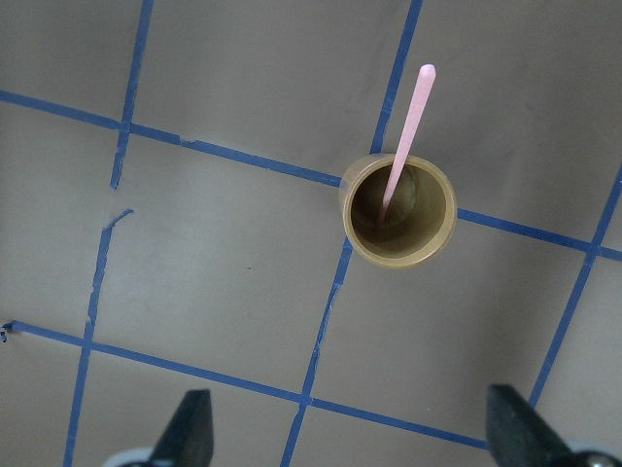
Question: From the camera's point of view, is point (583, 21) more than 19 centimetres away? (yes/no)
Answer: Yes

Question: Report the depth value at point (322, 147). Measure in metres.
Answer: I'd estimate 0.44 metres.

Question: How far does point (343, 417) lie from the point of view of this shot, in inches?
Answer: Roughly 20 inches from the viewpoint.

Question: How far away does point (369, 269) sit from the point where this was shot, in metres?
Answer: Point (369, 269) sits about 0.46 metres away.

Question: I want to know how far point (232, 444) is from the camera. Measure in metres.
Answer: Close to 0.51 metres.

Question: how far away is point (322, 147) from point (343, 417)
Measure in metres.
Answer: Just about 0.29 metres.

